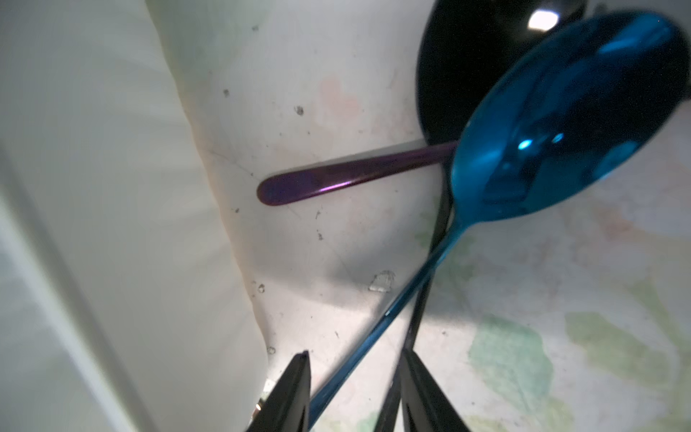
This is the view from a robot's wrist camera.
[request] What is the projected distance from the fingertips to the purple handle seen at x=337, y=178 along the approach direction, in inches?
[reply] approx. 1.2 in
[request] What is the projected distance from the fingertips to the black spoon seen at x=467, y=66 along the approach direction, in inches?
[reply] approx. 1.1 in
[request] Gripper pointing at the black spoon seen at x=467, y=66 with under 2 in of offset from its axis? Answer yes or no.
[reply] no
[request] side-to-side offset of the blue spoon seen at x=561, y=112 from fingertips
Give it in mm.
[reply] right by 53 mm
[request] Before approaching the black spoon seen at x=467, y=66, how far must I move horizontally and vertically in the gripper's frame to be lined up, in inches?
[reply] right by 1.5 in and up by 3.7 in
